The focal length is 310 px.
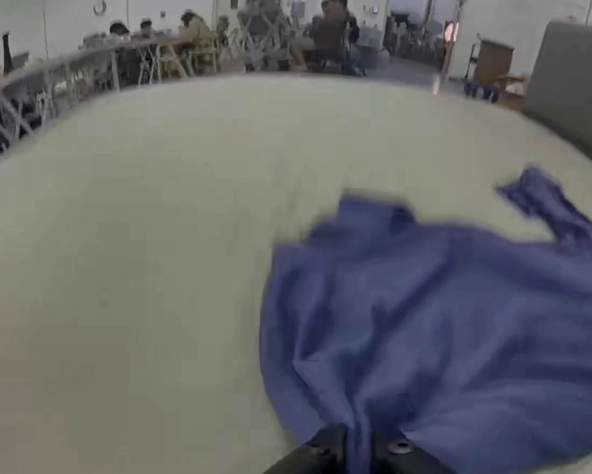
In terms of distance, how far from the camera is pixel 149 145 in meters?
0.51

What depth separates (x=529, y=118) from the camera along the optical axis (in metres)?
1.01

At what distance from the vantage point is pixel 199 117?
628mm

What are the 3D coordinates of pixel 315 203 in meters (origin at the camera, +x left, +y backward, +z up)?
(-0.021, -0.330, 0.036)

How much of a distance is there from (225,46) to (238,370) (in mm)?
5993

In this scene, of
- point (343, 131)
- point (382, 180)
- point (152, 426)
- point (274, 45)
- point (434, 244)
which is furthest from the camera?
point (274, 45)

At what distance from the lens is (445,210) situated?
326 millimetres

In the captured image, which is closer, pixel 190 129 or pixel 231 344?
pixel 231 344

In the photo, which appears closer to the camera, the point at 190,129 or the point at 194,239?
the point at 194,239

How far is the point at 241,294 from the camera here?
227 mm

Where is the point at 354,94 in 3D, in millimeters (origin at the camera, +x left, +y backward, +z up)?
(-154, -850, 429)

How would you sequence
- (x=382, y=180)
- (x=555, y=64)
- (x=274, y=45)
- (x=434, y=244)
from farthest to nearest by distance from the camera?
(x=274, y=45) > (x=555, y=64) > (x=382, y=180) > (x=434, y=244)

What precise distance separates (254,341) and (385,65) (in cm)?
652.0

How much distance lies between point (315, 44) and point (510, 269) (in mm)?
4232

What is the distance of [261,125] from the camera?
22.10 inches

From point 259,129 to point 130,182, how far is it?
24.6 centimetres

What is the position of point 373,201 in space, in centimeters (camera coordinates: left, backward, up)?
(-8.2, -32.3, 4.0)

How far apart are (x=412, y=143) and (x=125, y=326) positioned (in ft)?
1.67

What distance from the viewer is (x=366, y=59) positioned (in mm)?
5056

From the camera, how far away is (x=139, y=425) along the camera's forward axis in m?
0.14

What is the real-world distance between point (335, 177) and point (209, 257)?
19.4 centimetres

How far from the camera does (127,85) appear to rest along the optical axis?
13.274 ft

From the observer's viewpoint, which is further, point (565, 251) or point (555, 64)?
point (555, 64)
